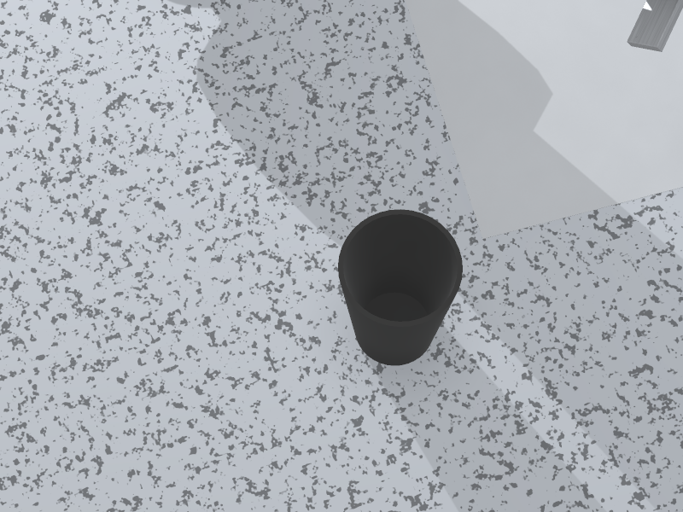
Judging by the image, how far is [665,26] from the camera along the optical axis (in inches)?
39.02

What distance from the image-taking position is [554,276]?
1166mm

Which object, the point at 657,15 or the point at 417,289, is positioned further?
the point at 417,289

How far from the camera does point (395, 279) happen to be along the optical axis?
44.90 inches

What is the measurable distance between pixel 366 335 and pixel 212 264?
0.128m

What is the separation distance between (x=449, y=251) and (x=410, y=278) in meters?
0.075

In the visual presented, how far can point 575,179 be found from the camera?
1187 millimetres

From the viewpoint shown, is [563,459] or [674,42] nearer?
[563,459]

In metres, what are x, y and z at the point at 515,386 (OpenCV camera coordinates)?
(0.105, 0.078, 1.141)

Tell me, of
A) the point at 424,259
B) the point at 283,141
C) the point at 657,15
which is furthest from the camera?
the point at 283,141

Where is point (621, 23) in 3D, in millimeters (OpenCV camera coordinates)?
(181, -151, 1225)

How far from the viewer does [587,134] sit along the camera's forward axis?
1.198 metres

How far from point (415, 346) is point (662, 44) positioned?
23.3 centimetres

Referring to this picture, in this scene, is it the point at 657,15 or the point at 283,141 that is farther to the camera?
the point at 283,141

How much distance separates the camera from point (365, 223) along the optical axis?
3.480 ft

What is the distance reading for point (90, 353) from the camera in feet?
3.764

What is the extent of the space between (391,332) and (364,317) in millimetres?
20

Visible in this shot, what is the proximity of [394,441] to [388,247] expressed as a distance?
0.120 meters

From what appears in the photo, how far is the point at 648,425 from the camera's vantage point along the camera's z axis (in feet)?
3.718

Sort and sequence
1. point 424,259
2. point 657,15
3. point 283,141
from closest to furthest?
point 657,15 < point 424,259 < point 283,141

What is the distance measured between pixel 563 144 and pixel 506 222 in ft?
0.212

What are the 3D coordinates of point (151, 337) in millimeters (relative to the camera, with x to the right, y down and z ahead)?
(-115, 50, 1151)

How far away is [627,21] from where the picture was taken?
122.6cm
